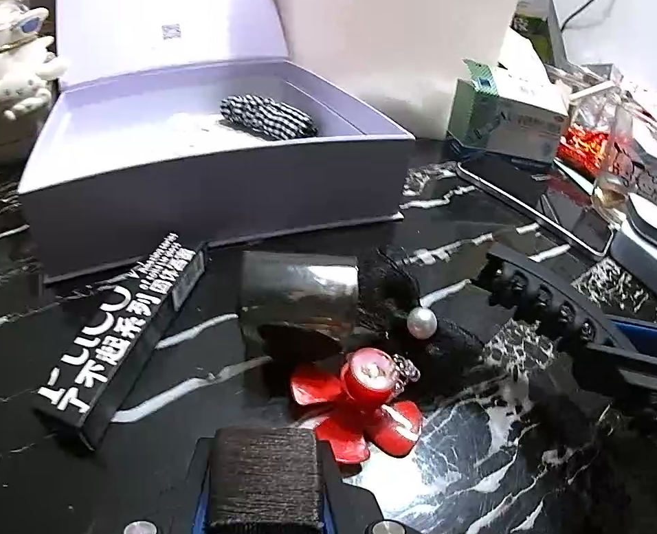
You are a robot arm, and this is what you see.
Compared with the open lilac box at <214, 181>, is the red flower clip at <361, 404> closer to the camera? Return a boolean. true
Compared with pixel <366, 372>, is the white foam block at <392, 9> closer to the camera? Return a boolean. false
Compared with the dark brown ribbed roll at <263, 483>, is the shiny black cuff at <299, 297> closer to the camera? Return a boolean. false
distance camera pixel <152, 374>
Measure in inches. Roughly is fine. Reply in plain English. From the lens, pixel <152, 374> is about 6in away.
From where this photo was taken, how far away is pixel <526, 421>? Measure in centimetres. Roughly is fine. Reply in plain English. The z-distance from the camera to pixel <526, 421> is 17cm.
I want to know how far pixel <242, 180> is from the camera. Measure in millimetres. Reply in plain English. Pixel <242, 180> has a depth from the camera of 216mm.
